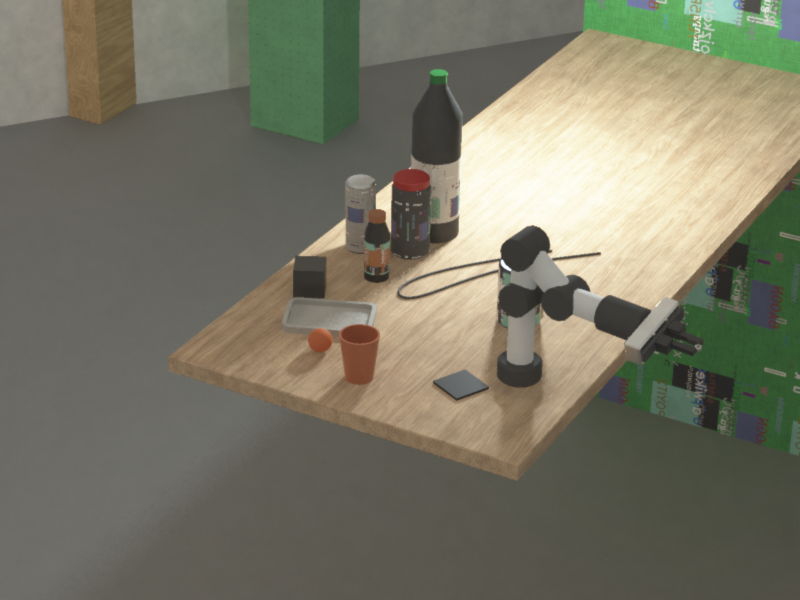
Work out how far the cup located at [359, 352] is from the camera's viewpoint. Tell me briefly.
Close to 3.44 meters.
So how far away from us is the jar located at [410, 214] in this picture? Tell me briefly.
That's 3.80 meters.
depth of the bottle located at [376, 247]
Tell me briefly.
I'd estimate 3.74 meters.
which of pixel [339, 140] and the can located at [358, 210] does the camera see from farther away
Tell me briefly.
The farther one is pixel [339, 140].
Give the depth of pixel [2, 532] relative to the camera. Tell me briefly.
Looks like 4.70 meters.
